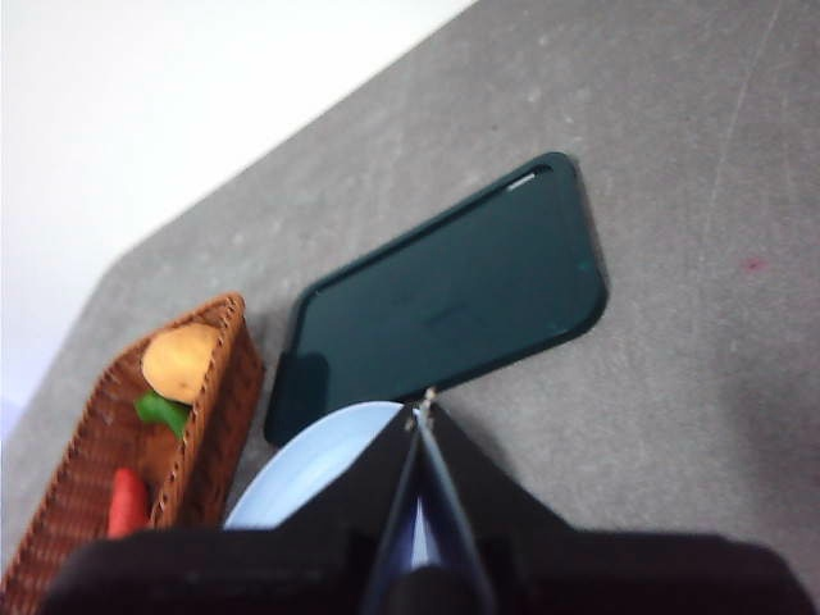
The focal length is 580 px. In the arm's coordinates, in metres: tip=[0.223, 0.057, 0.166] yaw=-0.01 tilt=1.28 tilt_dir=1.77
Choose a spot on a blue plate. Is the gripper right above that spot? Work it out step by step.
Blue plate: at (309, 478)
Where the gripper would land: below the image
Error right in the image: about -0.180 m
Error up in the image: about 0.125 m
Image right, in the arm's axes = (cos(yaw), sin(yaw)) = (cos(-0.01), sin(-0.01)) = (1.000, -0.010)
Image up, in the arm's axes = (-sin(yaw), cos(yaw)) = (0.010, 1.000)
Move = error right * image right + error up * image up = -0.180 * (1.000, -0.010) + 0.125 * (0.010, 1.000) = (-0.179, 0.127) m
Goal = tip + move = (0.223, 0.057) + (-0.179, 0.127) = (0.044, 0.184) m
Length of the move = sqrt((-0.179)^2 + 0.127^2) = 0.219 m
Lined up (within 0.02 m)? 0.219 >= 0.02, so no
